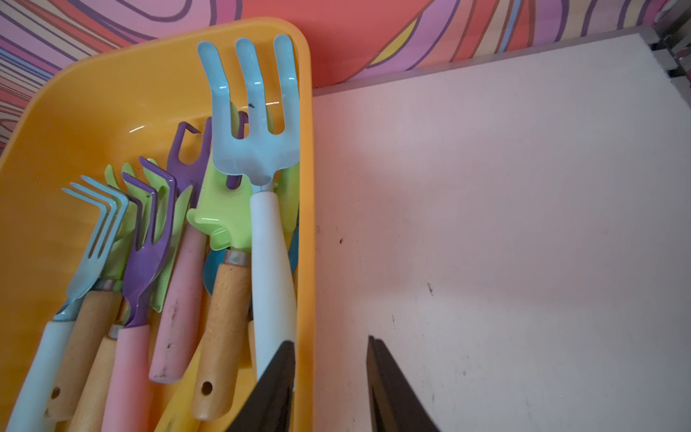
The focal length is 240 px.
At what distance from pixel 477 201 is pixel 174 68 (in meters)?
0.29

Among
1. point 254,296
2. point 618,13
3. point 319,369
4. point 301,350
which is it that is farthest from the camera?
point 618,13

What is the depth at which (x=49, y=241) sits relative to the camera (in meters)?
0.21

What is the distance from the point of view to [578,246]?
0.544ft

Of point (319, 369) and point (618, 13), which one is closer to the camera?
point (319, 369)

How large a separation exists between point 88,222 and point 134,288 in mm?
107

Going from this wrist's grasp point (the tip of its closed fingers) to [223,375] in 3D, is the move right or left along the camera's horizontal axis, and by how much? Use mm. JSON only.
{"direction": "left", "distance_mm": 68}

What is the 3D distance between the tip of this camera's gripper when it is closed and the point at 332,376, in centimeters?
8.6

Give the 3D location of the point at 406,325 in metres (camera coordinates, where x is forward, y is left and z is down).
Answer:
(0.167, -0.049, 0.071)

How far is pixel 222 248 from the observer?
0.19 metres

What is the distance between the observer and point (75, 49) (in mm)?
238

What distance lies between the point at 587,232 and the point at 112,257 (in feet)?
1.21

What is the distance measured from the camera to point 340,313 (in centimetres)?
17.7

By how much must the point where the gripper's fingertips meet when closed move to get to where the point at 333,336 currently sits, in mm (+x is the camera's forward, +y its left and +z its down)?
(77, 2, 29)

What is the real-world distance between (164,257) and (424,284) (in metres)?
0.19

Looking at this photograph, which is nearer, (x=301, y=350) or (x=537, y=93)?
(x=301, y=350)

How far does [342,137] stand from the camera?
0.23m

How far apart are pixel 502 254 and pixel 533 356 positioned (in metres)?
0.06

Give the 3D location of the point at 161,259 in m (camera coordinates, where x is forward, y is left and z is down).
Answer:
(0.178, 0.127, 0.030)

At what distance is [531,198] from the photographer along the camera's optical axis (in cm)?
18.1

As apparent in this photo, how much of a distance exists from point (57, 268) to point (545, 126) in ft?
1.41

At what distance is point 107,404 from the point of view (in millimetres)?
160

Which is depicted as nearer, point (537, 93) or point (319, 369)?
point (319, 369)

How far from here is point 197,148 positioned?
0.785ft

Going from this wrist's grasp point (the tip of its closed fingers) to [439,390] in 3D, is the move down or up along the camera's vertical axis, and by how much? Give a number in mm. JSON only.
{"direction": "down", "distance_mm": 51}

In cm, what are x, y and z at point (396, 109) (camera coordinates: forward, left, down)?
(22.7, -5.7, -9.2)

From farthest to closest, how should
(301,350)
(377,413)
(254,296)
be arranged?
(254,296) → (301,350) → (377,413)
